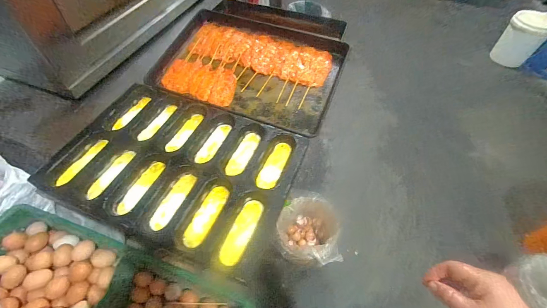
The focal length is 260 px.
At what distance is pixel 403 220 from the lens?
1429 mm

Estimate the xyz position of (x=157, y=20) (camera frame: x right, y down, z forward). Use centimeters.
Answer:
(-52.0, -59.9, 117.2)

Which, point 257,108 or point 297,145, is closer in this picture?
point 297,145

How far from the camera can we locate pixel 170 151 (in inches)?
29.40

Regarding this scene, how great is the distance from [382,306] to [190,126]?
1172 mm

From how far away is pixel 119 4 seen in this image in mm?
996

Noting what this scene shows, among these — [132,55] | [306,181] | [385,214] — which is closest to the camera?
[132,55]

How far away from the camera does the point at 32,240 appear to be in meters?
0.672

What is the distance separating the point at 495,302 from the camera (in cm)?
29.0

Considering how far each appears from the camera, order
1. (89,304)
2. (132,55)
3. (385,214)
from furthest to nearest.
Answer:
(385,214) → (132,55) → (89,304)

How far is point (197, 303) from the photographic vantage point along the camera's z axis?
66.4 centimetres

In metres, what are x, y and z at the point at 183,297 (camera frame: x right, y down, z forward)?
(-0.228, 0.365, 0.668)

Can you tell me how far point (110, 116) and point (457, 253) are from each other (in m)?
1.605

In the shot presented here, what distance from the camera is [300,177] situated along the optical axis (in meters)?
1.596

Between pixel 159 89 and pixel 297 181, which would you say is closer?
pixel 159 89

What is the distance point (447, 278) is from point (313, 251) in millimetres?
763

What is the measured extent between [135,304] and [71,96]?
70.0 centimetres

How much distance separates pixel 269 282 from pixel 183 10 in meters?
1.334

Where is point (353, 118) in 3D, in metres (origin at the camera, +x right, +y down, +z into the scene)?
(0.527, -0.233, 1.722)

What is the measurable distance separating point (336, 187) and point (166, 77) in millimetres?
1064

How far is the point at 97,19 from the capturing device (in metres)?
0.920

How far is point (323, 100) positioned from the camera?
0.856 metres

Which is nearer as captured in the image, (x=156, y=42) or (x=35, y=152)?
(x=35, y=152)
